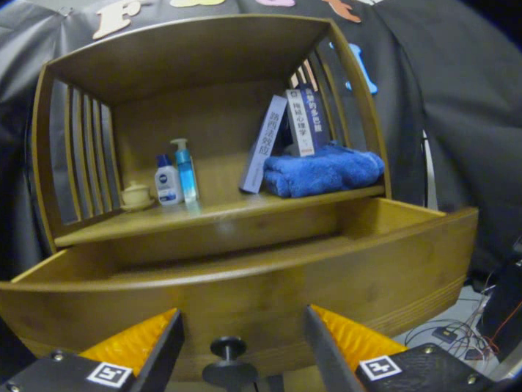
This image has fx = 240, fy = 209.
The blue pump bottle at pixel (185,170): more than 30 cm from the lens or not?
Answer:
Yes.
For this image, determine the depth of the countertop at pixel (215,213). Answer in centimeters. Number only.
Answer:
31.0
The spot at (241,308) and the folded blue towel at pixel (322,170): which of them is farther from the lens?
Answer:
folded blue towel at pixel (322,170)
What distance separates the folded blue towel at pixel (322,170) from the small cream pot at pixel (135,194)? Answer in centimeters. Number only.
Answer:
43.0
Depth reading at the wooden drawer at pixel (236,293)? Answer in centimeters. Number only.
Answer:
13.0
